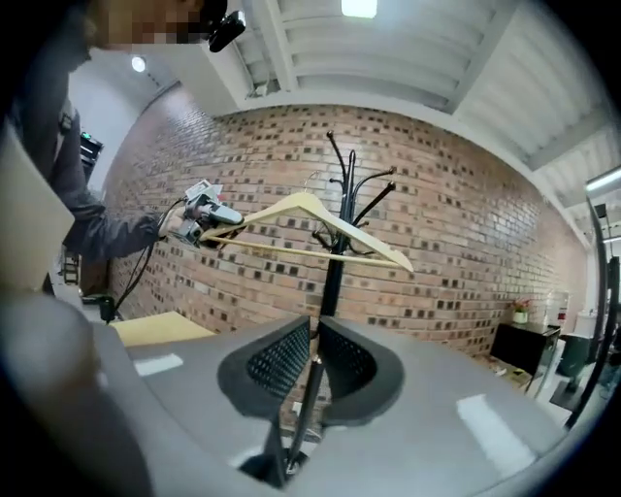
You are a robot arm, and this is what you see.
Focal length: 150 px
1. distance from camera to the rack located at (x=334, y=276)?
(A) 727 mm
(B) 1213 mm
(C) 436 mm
C
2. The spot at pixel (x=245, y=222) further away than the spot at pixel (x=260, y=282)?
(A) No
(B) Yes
A
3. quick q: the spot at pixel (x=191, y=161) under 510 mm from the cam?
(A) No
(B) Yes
A
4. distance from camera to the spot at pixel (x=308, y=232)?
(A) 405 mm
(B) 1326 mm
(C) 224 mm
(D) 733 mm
D
